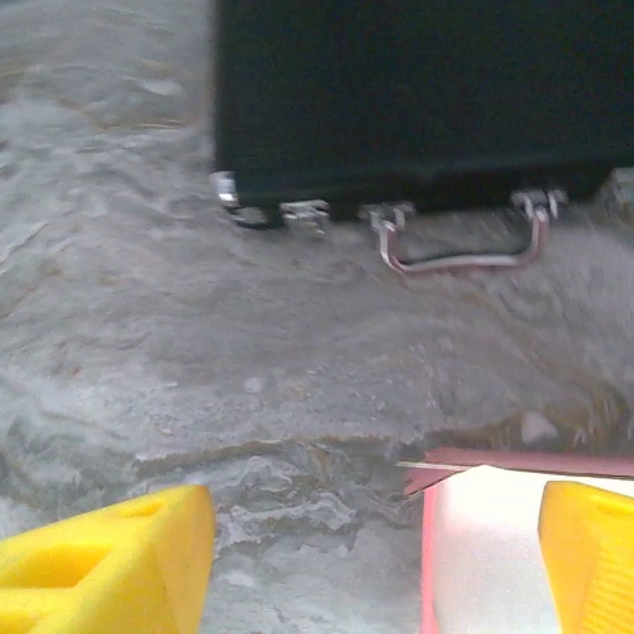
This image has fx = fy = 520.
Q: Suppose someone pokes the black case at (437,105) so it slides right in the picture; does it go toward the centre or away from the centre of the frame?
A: Away from the centre.
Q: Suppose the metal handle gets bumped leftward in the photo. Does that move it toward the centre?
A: Yes.
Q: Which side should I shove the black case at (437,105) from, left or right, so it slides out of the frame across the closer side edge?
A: Left.
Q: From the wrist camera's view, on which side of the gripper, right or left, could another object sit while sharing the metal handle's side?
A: Right.
